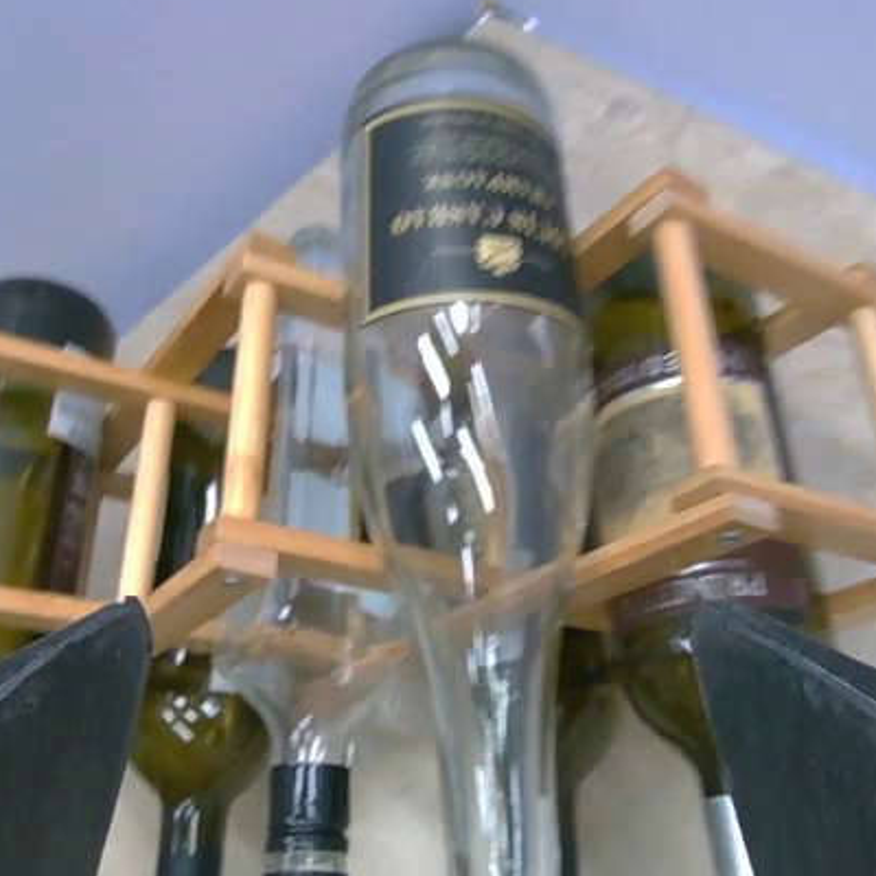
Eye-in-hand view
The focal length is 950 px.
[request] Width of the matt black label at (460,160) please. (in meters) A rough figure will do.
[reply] 0.07 m.
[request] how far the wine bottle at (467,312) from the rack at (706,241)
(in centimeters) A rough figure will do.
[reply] 10 cm.
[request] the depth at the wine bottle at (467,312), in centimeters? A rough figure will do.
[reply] 29 cm.
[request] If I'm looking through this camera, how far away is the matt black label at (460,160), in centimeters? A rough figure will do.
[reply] 31 cm.
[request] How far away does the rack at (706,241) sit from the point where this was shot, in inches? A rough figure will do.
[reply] 13 in.
